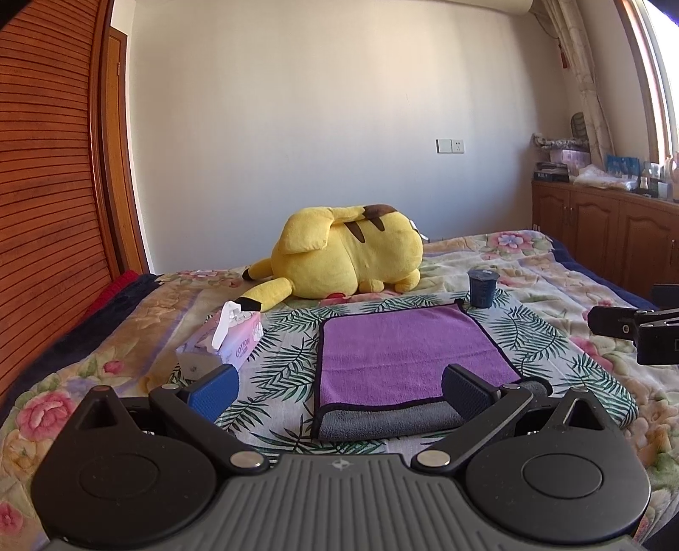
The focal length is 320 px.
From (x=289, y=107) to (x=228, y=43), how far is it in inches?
23.80

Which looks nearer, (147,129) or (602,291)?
(602,291)

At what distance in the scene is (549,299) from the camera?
638 mm

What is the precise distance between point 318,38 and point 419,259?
1.517m

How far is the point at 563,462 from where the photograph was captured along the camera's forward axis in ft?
0.163

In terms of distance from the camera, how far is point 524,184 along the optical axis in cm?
170.2

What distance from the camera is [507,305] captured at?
0.604 m

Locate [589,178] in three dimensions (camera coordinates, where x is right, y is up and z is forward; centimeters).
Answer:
(127.5, 59.9, 118.2)

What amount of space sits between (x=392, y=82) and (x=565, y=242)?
1.343 meters

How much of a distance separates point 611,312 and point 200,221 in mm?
1914

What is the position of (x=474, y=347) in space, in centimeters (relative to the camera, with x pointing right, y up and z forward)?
(20.9, -8.5, 46.8)

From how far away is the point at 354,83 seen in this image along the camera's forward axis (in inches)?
58.08

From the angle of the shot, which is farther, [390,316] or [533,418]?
[390,316]

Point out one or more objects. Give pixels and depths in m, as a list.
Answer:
- dark blue cup [482,288]: 0.589 m
- pink tissue box [229,343]: 0.450 m
- purple towel [408,352]: 0.478 m
- yellow plush toy [344,254]: 0.759 m

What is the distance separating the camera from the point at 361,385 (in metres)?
0.414

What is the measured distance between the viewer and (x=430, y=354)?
0.466m

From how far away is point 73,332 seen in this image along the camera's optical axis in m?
0.522

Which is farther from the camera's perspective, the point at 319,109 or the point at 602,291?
the point at 319,109
